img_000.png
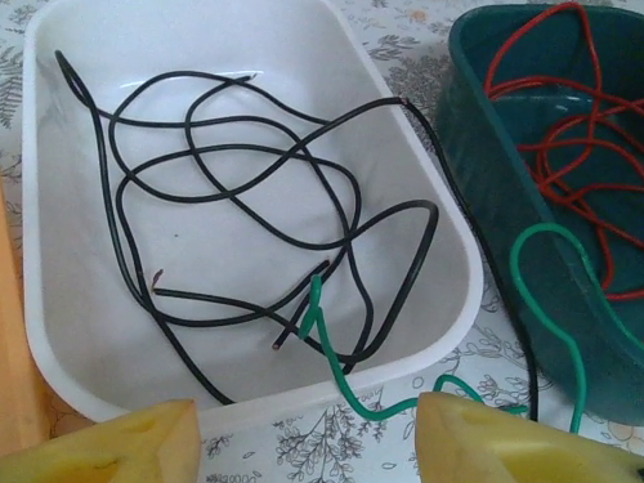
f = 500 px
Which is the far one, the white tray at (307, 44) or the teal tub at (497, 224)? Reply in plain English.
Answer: Measured from the camera, the farther of the white tray at (307, 44) and the teal tub at (497, 224) is the white tray.
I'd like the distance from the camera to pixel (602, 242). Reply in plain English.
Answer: Pixel (602, 242) appears at a camera distance of 28.8 cm.
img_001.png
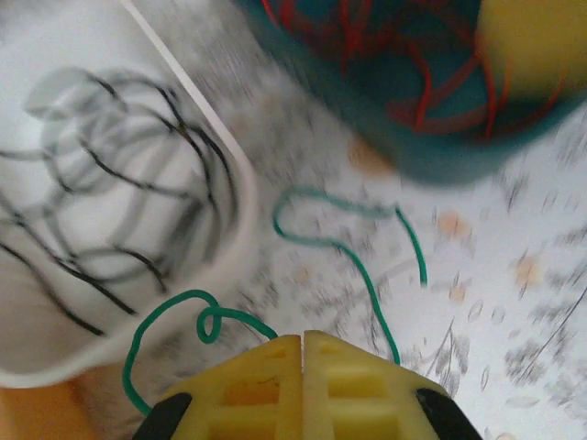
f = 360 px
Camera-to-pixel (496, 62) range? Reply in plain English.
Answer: By my estimate, pixel (496, 62) is 23.3 cm from the camera.
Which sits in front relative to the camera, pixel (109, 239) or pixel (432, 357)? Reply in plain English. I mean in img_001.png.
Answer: Of pixel (109, 239) and pixel (432, 357), the lower depth value goes to pixel (432, 357).
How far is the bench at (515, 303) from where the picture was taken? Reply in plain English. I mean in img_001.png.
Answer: The range from the camera to the bench at (515, 303) is 19.1 cm.
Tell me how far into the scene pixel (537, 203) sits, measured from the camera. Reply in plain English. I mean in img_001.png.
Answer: In camera coordinates, pixel (537, 203) has a depth of 20.7 cm.
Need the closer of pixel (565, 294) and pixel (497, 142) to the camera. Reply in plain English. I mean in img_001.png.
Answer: Between pixel (565, 294) and pixel (497, 142), the one more in the foreground is pixel (565, 294).
